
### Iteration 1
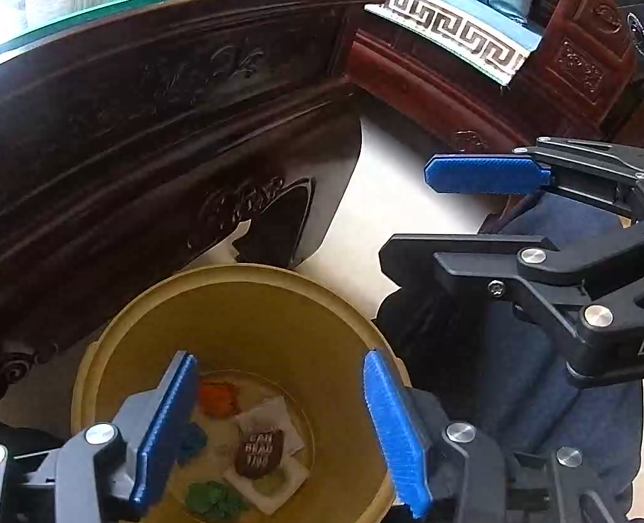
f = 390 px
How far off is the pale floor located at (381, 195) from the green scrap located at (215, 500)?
68 cm
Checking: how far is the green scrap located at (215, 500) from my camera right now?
42 cm
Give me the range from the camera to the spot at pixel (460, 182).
17 cm

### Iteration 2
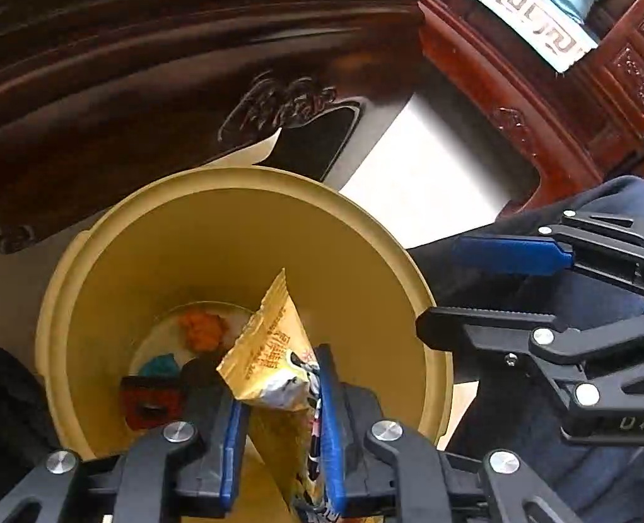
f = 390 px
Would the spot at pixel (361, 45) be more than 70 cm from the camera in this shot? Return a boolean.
false
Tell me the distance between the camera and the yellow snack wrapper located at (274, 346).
11 cm
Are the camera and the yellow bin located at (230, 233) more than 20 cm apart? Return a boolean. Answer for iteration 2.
true
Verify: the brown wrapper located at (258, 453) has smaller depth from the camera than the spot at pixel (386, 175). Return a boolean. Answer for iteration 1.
true
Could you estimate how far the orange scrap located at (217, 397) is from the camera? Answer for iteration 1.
51 cm
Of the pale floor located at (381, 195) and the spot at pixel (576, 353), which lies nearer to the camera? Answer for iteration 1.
the spot at pixel (576, 353)
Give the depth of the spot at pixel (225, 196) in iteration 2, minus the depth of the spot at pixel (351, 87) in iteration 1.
-13 cm
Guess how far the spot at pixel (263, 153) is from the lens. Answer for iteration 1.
37 cm
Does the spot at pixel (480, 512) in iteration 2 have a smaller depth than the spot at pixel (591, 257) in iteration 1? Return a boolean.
true
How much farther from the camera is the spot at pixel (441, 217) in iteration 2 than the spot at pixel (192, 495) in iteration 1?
32 cm
